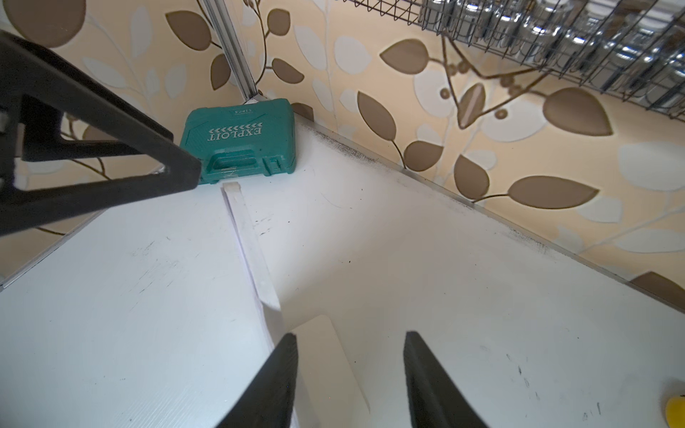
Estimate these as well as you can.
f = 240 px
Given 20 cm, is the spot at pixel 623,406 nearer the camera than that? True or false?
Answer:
false
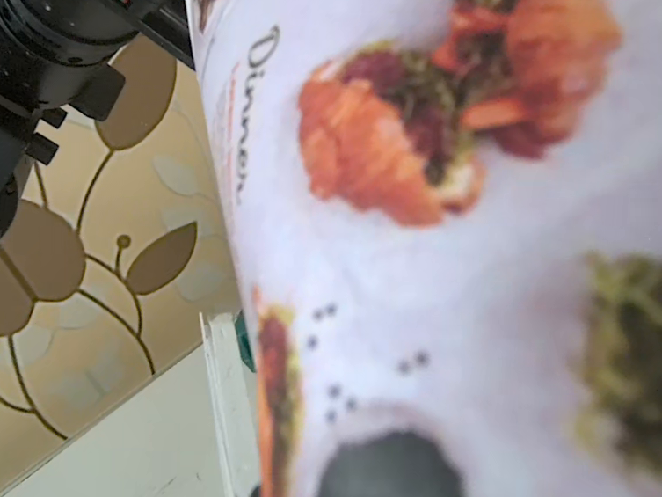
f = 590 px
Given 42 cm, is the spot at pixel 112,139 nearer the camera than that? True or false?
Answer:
false
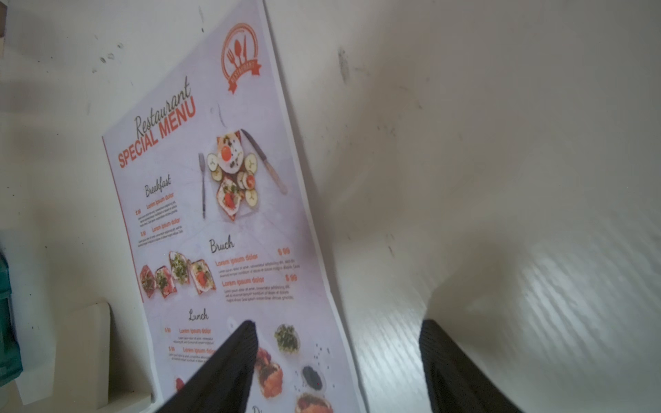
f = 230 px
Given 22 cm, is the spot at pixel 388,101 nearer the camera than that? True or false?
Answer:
true
